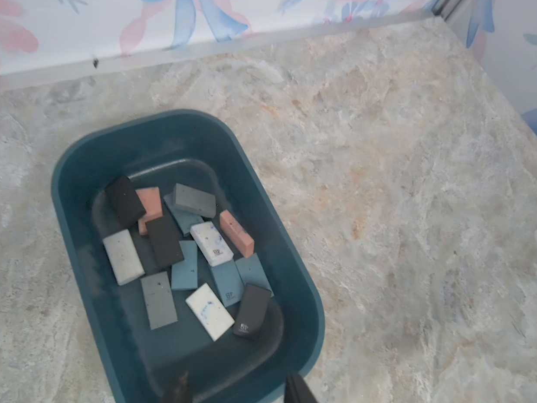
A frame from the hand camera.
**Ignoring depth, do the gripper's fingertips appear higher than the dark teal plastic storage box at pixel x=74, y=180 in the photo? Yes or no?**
no

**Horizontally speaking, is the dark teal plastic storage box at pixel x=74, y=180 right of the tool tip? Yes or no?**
no

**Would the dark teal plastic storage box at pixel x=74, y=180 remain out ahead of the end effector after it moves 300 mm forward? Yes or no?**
no

